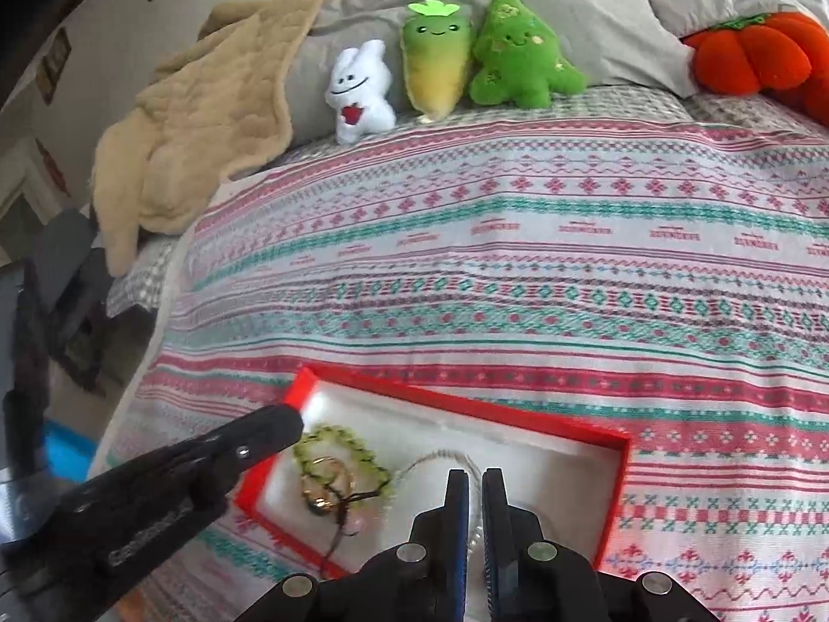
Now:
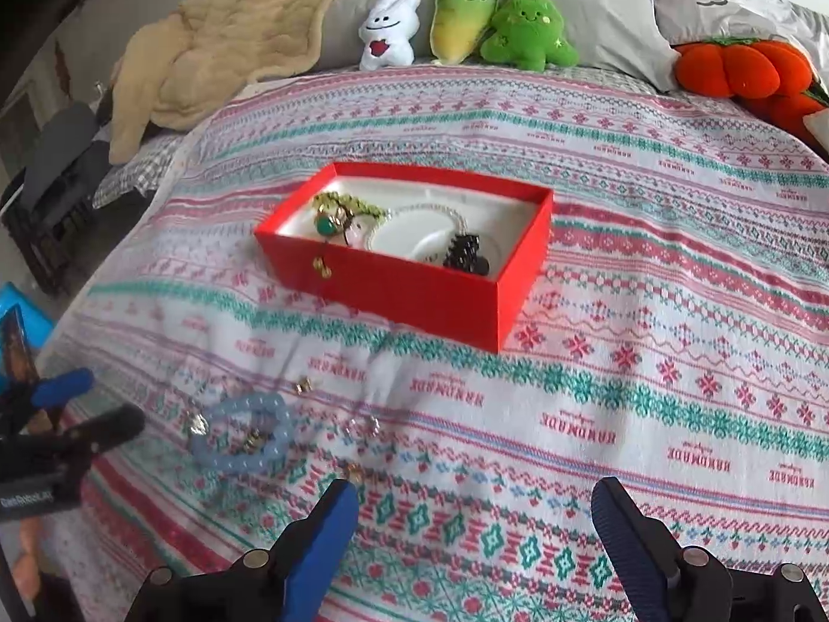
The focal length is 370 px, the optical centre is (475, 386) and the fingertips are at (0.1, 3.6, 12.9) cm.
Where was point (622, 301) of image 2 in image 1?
[719, 545]
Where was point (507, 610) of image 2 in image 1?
out of view
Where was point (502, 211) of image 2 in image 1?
[555, 461]
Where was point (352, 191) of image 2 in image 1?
[342, 411]
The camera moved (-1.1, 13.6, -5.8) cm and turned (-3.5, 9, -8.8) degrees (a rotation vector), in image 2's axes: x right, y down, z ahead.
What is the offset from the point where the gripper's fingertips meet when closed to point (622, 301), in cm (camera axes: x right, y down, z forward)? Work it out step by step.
In image 1: (719, 545)
Lens distortion: too large to triangulate
Depth ≈ 21.6 cm
Right of the camera ≈ 9.3 cm
Down from the camera ≈ -5.4 cm
Offset = (right, down, depth) − fingertips = (9.3, -5.4, 21.6) − (0.1, 3.6, 12.9) = (9.2, -9.0, 8.7) cm
Would the fingertips close on that exact spot? no
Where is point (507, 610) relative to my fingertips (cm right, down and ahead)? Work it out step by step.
In image 1: out of view, so can't triangulate
Depth ≈ 13.4 cm
Right of the camera ≈ 1.3 cm
Down from the camera ≈ 9.4 cm
Offset = (right, down, depth) − fingertips = (1.3, 9.4, 13.4) − (0.1, 3.6, 12.9) = (1.2, 5.8, 0.5) cm
Would the fingertips close on that exact spot? no
